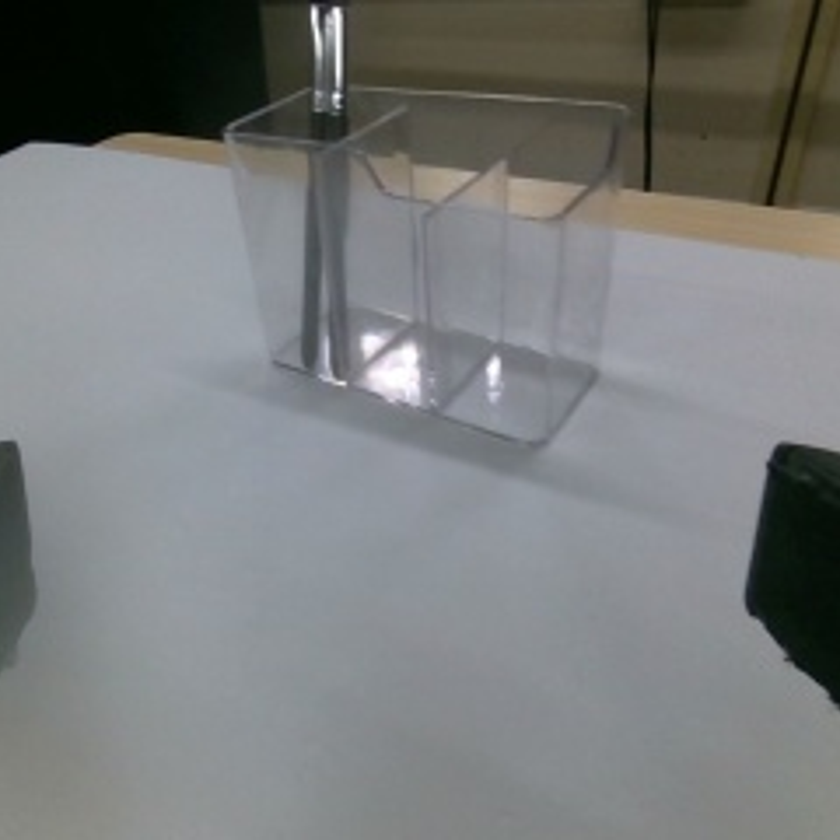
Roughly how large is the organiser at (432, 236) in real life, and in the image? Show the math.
Real span ≈ 13.1 cm
Edge pixels: (248, 246), (607, 276)
Apparent span = sqrt((607 - 248)^2 + (276 - 246)^2) = 360 px
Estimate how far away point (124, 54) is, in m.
1.09
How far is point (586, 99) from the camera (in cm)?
137.2
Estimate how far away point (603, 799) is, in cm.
16.8
